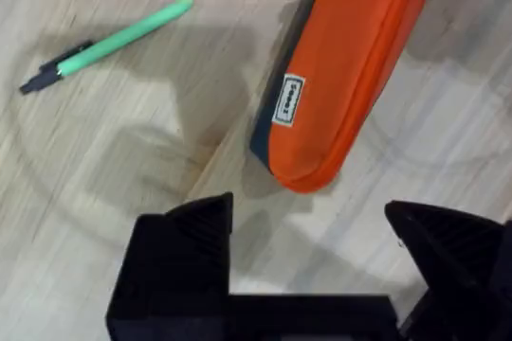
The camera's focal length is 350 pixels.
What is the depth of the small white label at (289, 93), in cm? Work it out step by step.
Actual span ~ 3.7 cm
Edges: (281, 124), (295, 75)
Apparent span = sqrt((295 - 281)**2 + (124 - 75)**2) = 51 px
Depth = focal length * actual span / apparent span = 350 * 3.7 / 51 = 25.4 cm
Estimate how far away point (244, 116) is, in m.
0.300
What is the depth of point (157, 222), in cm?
13.9
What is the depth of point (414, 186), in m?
0.350
